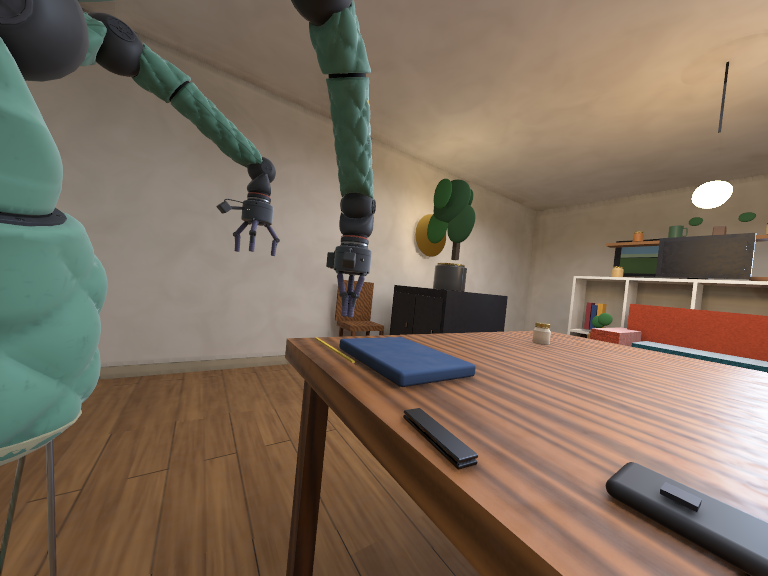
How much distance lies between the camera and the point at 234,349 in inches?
103.67

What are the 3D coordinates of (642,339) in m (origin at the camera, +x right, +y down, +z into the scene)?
(2.681, 0.534, 2.822)

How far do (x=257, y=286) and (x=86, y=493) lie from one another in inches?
71.74

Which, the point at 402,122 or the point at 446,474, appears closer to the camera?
the point at 446,474

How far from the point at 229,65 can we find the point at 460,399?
318.8 cm

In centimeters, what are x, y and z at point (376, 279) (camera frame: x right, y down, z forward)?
(-9.6, -10.9, 348.0)

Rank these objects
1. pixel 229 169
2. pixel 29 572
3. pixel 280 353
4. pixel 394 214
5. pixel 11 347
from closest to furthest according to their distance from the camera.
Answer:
pixel 11 347
pixel 29 572
pixel 229 169
pixel 280 353
pixel 394 214

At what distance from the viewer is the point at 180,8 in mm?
1873

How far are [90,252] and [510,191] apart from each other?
16.941 ft

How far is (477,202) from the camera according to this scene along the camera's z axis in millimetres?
4464

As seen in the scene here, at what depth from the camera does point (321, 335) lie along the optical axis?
311.9 cm

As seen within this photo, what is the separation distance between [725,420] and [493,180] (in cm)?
427.2

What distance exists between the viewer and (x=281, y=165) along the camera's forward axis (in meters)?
2.754

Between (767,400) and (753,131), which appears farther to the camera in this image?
(753,131)

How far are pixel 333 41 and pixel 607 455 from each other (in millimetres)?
707

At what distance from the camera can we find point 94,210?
6.711 feet

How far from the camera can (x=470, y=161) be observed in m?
3.659

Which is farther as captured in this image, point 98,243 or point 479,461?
point 98,243

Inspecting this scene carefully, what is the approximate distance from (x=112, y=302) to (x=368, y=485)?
2371mm

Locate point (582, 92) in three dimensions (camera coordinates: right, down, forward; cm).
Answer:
(165.3, -162.8, 226.6)

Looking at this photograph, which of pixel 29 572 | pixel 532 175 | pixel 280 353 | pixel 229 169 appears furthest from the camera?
pixel 532 175

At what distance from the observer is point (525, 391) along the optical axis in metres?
0.572

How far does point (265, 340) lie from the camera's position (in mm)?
2785
